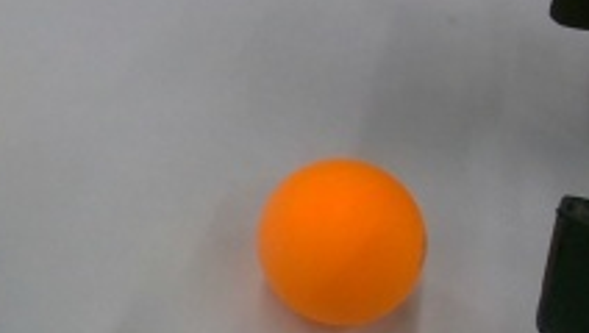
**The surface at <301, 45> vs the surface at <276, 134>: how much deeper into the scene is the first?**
4.9 centimeters

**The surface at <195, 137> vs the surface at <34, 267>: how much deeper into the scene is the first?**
5.3 centimeters

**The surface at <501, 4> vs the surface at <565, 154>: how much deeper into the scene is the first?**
8.8 centimeters

